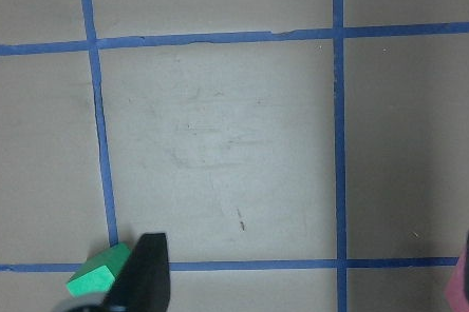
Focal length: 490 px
- how much to move the arm left or right and up or down so it lines up with the green cube at [97, 274]
Measure in m.
- Left 0.200 m / down 0.180 m
- how far is the hand from the pink cube at [454, 293] at the finger tips
Measure in m.
- 0.400 m
- How far forward of the tool tip is the green cube at [97, 274], along the tool axis in m?
- 0.295 m
